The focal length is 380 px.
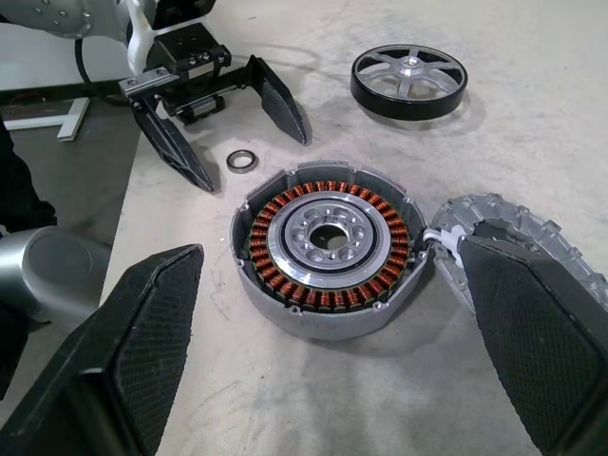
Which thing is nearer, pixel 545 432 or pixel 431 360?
pixel 545 432

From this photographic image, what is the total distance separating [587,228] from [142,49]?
11.58 inches

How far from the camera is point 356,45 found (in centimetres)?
36.3

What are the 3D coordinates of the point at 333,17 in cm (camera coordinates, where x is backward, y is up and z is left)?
(-40.4, 22.7, -3.6)

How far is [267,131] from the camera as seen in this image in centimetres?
27.8

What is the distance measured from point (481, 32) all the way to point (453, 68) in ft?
0.45

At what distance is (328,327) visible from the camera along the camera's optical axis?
15.9cm

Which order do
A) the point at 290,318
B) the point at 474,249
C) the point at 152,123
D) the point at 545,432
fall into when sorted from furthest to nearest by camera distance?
the point at 152,123 → the point at 290,318 → the point at 474,249 → the point at 545,432

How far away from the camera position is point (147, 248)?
0.21m

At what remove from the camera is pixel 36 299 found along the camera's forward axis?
32.4 centimetres

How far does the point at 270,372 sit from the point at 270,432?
0.94 inches

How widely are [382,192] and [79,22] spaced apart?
26.0cm

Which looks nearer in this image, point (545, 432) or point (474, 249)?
point (545, 432)

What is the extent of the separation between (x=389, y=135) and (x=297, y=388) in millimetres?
186

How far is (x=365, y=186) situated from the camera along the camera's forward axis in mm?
211

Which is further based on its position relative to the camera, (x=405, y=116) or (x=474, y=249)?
(x=405, y=116)

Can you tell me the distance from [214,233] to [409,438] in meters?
0.14

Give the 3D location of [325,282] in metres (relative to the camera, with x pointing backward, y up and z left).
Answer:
(-0.169, -0.024, -0.011)

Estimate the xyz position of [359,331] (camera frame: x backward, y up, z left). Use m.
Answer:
(-0.165, -0.044, -0.026)

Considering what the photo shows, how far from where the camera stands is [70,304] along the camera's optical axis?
1.118 feet

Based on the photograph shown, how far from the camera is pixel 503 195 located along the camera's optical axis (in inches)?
9.02

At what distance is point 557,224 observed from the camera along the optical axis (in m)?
0.20

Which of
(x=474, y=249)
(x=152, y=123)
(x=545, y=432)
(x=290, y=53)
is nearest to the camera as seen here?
(x=545, y=432)
